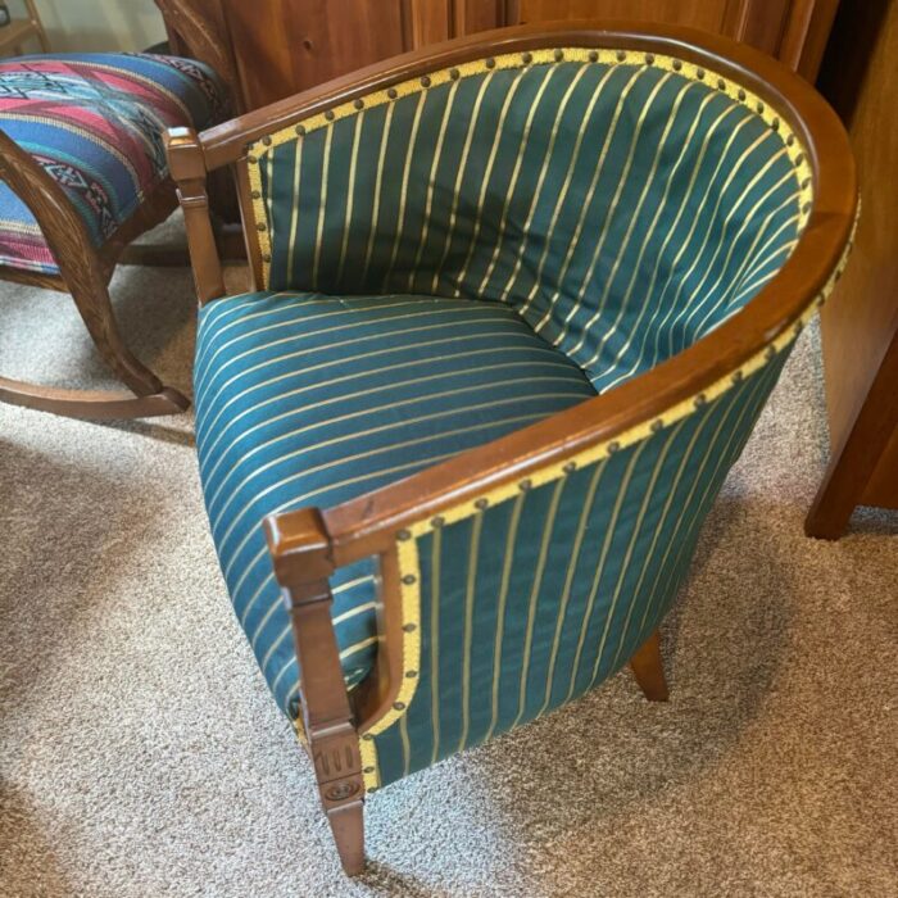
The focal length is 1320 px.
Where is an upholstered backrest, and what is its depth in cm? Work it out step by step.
Location: (543, 199)
Endpoints: (254, 187), (804, 207)
Span in pixels = √((804 - 254)² + (207 - 187)²) = 550 px
Actual span ≈ 59.6 cm
Distance = focal length × actual span / span in pixels = 1320 × 59.6 / 550 = 143.0 cm
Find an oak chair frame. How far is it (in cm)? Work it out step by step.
Location: (526, 445)
Endpoints: (302, 734), (731, 41)
Span in pixels = √((731 - 302)² + (734 - 41)²) = 815 px
Actual span ≈ 68.0 cm
Distance = focal length × actual span / span in pixels = 1320 × 68.0 / 815 = 110.1 cm
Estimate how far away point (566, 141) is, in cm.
140.9
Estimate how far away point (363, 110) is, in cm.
142.4
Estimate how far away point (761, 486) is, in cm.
181.6
